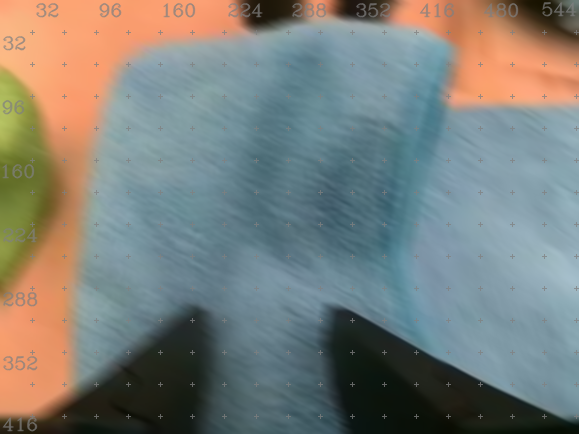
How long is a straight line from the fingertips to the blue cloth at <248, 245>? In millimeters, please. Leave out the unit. 21
